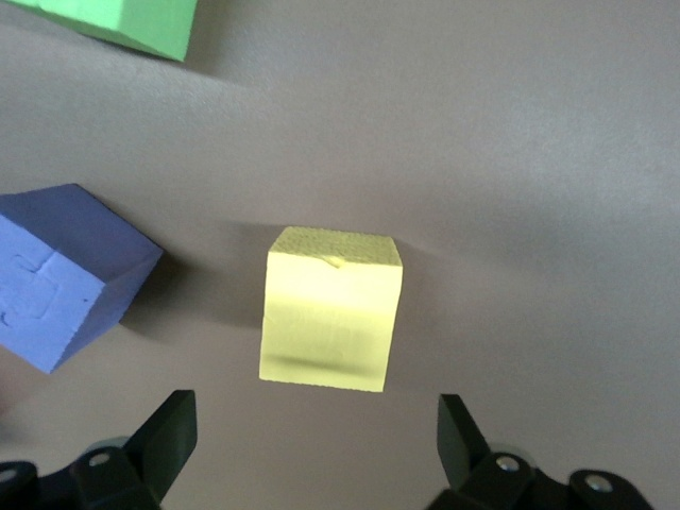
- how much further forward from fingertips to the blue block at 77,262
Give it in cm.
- 2.1cm.
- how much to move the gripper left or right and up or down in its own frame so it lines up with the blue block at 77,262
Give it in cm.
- Left: 10.7cm, then up: 5.9cm.
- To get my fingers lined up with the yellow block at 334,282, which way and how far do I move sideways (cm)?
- Right: 0.6cm.
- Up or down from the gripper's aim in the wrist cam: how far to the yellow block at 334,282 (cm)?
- Up: 5.1cm.
